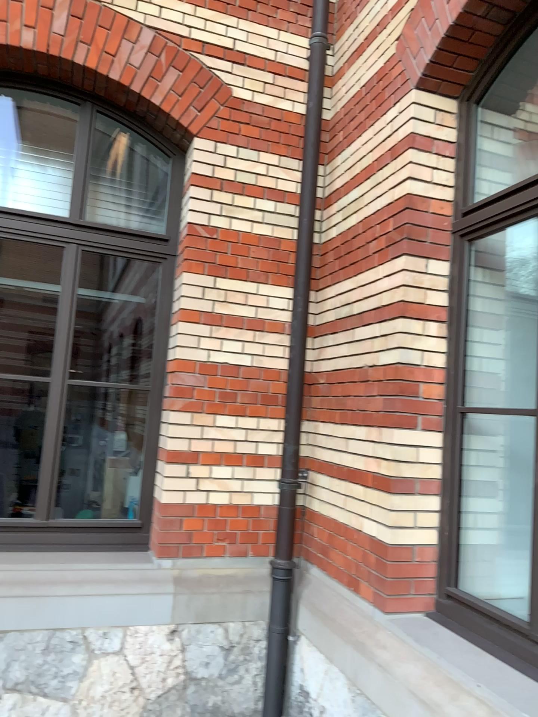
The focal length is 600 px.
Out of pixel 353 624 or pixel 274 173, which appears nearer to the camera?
pixel 353 624

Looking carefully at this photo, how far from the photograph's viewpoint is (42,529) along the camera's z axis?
3.21 meters

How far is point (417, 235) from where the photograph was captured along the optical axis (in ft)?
8.97

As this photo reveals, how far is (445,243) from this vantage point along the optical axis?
269 centimetres

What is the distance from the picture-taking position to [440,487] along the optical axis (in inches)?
104

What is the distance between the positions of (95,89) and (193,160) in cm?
65

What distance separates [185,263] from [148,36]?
130cm

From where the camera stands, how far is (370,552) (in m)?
2.66

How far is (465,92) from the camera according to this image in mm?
2732

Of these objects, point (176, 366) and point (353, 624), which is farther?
point (176, 366)

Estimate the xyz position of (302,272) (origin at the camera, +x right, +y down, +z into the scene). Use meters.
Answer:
(0.20, -0.45, 3.42)

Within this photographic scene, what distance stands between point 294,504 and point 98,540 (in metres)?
1.10

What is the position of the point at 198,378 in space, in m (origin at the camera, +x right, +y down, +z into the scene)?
(-0.39, 0.15, 3.34)

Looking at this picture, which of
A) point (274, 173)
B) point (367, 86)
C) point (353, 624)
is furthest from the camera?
point (274, 173)

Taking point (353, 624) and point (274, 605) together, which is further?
point (274, 605)

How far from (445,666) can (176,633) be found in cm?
152

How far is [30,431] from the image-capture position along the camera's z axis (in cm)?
328

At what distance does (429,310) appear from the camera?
2670 millimetres

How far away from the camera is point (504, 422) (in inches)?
113

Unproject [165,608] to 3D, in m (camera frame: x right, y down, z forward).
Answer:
(-0.53, 1.32, 3.07)

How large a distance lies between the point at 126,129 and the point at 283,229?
1154 millimetres

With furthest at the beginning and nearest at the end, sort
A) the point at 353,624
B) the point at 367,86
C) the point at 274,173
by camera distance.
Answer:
the point at 274,173
the point at 367,86
the point at 353,624

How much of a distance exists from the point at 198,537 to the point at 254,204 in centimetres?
192
